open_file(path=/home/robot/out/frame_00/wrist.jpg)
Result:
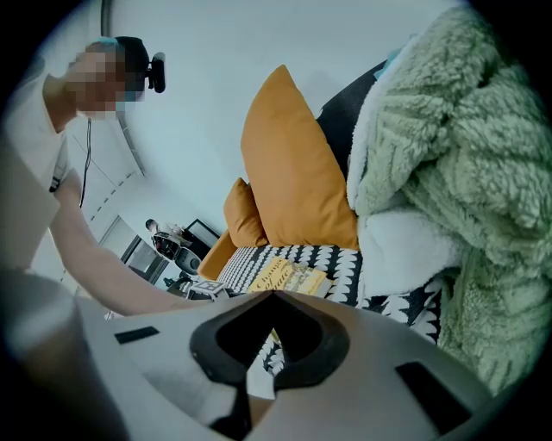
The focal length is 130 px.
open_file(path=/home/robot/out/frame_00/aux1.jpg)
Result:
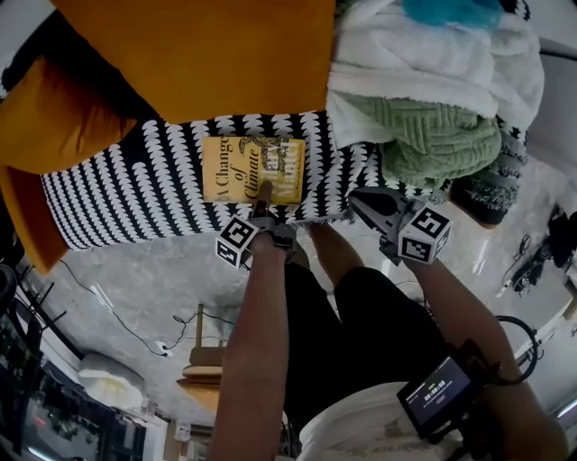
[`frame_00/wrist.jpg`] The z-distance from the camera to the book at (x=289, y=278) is 29.3cm.
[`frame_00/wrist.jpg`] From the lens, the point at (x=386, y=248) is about 15.4cm away.
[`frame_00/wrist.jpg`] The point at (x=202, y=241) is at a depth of 178.2cm.
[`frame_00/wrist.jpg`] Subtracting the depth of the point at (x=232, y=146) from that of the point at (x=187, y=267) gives 70.4cm.
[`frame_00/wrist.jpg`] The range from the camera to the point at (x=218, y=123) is 53.4cm.
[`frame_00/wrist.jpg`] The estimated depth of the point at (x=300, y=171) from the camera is 26.3cm.
